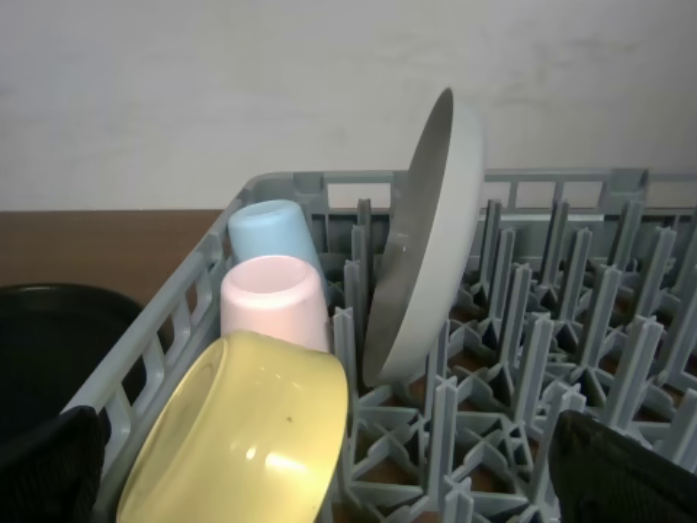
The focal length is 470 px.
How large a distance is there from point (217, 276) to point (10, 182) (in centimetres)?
53.0

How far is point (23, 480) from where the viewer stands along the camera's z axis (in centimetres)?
6.9

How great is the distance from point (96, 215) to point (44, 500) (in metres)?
0.67

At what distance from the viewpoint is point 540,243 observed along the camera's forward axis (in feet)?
1.50

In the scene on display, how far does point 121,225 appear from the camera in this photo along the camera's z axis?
0.63m

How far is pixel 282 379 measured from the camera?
17.9cm

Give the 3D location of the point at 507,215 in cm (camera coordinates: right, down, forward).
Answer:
(14.9, -4.3, 45.1)

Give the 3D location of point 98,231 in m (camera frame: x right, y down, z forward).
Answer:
(-0.336, -0.040, 0.612)

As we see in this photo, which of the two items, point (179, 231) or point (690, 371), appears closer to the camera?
point (690, 371)

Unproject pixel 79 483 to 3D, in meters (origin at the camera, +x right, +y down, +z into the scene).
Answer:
(-0.050, 0.041, 0.084)

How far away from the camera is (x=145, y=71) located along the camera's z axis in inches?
22.66

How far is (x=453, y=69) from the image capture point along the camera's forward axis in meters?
0.55

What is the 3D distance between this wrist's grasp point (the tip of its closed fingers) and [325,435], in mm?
74

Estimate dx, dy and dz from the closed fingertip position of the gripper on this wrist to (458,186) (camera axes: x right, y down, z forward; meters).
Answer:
(0.055, -0.069, 0.125)

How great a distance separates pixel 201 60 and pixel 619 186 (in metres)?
0.48

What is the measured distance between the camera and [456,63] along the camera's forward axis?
0.54m

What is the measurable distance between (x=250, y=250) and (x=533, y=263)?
0.28 m

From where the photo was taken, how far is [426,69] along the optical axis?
0.55 metres

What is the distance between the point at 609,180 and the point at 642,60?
19.7 cm

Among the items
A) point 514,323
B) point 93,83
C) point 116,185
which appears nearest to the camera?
point 514,323

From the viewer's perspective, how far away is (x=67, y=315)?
43.4cm

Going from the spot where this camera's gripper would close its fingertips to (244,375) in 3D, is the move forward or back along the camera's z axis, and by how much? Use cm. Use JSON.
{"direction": "forward", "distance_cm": 8.3}

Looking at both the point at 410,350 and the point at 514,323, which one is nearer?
the point at 410,350

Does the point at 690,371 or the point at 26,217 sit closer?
the point at 690,371

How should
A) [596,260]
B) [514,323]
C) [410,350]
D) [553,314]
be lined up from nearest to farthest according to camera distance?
[410,350] < [514,323] < [553,314] < [596,260]

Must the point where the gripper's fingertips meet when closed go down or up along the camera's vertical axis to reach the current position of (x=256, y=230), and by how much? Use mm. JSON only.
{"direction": "up", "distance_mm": 57}

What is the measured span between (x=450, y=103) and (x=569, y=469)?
0.20 m
